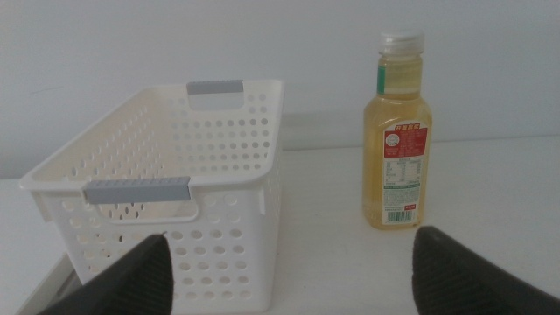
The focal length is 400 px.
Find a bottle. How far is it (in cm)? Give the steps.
Pixel: (397, 114)
Endpoints: (364, 128), (431, 130)
Apparent size = sqrt((431 - 364)^2 + (130 - 128)^2) = 67 px
Real size ≈ 6.1 cm
Depth = focal length * real size / apparent size = 400 * 6.1 / 67 = 36.4 cm
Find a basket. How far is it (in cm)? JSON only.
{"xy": [166, 171], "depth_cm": 53.9}
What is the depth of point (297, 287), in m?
0.375
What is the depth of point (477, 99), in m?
0.616
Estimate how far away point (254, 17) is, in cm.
55.4
